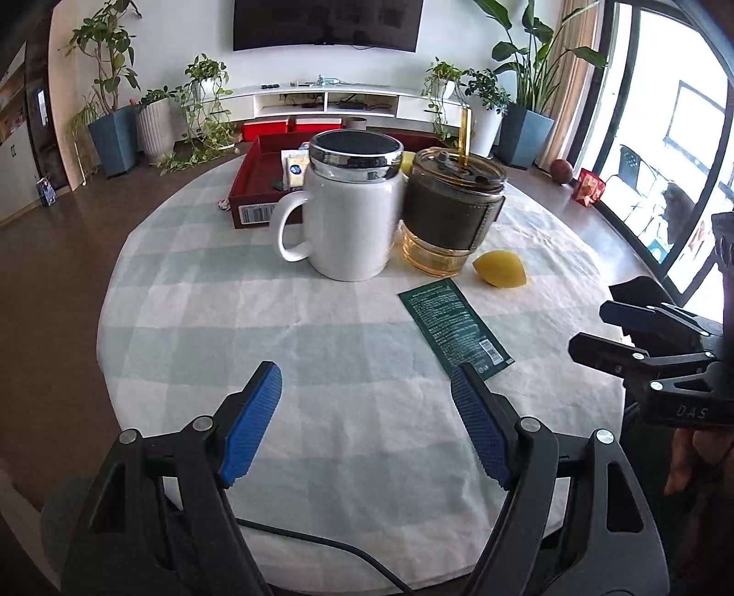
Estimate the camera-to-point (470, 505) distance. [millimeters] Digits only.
132

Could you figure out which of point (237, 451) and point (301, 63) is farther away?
point (301, 63)

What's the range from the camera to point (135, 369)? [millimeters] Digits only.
169

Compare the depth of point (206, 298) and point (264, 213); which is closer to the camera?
point (206, 298)

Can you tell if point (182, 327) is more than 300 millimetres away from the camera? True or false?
False.

